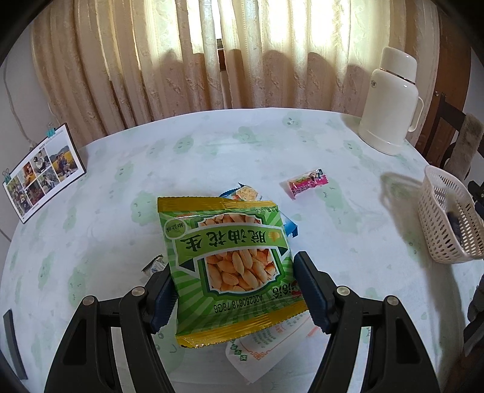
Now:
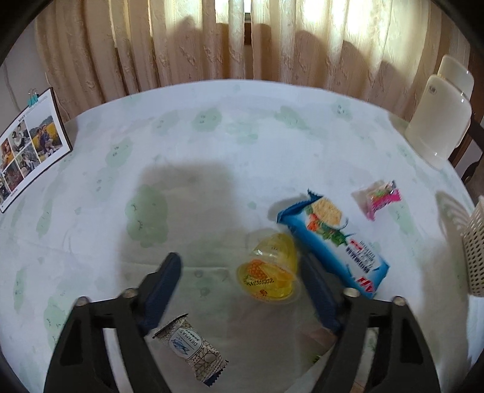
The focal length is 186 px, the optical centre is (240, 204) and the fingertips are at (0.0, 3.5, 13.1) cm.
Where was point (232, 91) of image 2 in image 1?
[203, 120]
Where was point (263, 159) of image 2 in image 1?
[218, 168]
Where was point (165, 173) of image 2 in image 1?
[156, 182]
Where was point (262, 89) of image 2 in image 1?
[225, 116]
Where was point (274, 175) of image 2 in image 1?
[224, 177]
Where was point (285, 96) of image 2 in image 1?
[243, 119]
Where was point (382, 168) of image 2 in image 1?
[319, 162]
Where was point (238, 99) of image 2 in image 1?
[208, 126]
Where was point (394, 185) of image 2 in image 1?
[320, 172]
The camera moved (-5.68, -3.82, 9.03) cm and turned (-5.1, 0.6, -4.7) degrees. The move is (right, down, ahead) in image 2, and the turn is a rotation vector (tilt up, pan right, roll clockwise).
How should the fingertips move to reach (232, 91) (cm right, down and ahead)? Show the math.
In image 1: (203, 120)
Lens distortion: too large to triangulate
Estimated depth: about 26.4 cm
Right of the camera: about -1.3 cm
Down from the camera: about -18.5 cm
Offset = (right, down, depth) - fingertips = (-1.3, -18.5, 26.4) - (0.0, 3.5, 13.1) = (-1.3, -22.0, 13.3) cm
Between the fingers? no
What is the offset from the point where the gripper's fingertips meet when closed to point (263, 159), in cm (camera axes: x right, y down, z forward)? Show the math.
In image 1: (218, 168)
Lens distortion: small
Without the rotation = (218, 168) rotated by (5.1, -0.6, 4.7) degrees = (219, 149)
Shift in x = 219 - 263 = -44 px
Pixels from centre = 219 - 240 = -21 px
Depth = (focal length * move right - pixels from centre * move ahead) / shift = (186 * (-5.68) - (-21) * 9.03) / (-44) = (-1056.48 - (-189.63)) / (-44) = -866.85 / (-44) = 19.7 cm
Right of the camera = (x - centre x) * depth / focal length = (263 - 240) * 19.7 / 186 = 2.4 cm
Down from the camera = (y - centre y) * depth / focal length = (159 - 204) * 19.7 / 186 = -4.8 cm
Offset = (right, down, depth) - fingertips = (2.4, -4.8, 19.7) - (0.0, 3.5, 13.1) = (2.4, -8.3, 6.6) cm
Between the fingers? no
